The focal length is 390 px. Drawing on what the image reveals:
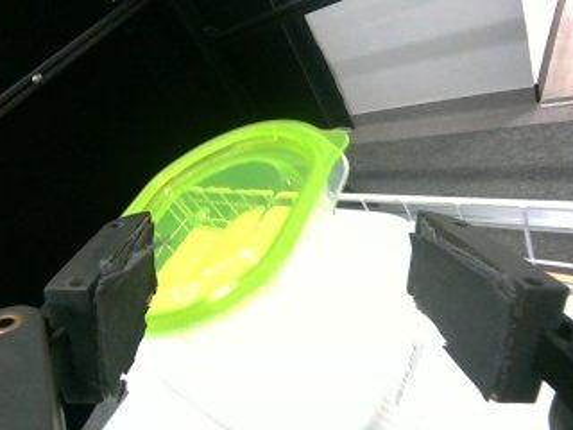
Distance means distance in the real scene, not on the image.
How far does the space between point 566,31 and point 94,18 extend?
1684mm

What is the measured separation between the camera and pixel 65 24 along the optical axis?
97.3cm

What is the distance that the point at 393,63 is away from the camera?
1.667 m

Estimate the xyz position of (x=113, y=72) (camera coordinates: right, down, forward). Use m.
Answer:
(-0.496, -0.409, 1.072)

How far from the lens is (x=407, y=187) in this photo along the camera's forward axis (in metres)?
1.497

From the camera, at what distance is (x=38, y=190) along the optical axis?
3.197 ft

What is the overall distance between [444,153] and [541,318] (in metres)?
1.583

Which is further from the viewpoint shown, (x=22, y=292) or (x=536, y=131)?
(x=536, y=131)

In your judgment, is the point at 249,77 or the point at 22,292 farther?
the point at 249,77

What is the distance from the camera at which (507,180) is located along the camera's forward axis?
52.04 inches

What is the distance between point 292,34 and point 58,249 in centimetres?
96.9

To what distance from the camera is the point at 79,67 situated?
1004 millimetres

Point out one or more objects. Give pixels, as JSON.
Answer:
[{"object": "white tub", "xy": [301, 359]}, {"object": "lime-green see-through lid", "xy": [239, 224]}]

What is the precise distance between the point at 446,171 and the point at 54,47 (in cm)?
131.4

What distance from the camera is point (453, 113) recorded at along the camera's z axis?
1669 mm

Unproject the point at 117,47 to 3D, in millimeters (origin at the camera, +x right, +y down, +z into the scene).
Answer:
(-484, -480, 1068)

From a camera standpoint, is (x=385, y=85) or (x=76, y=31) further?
(x=385, y=85)

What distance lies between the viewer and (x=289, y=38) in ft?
4.106
